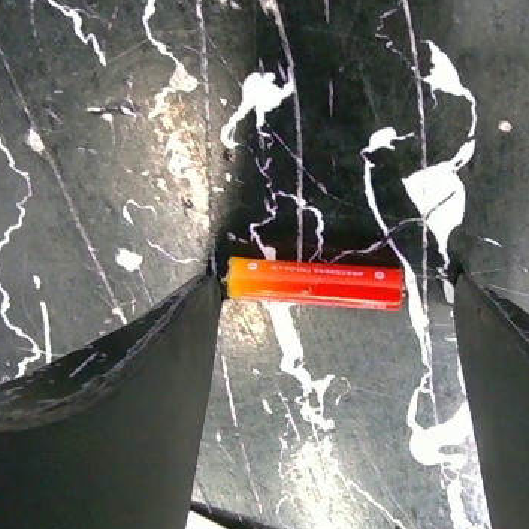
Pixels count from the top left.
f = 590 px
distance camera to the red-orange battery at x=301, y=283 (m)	0.14
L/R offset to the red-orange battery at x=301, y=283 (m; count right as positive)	-0.01
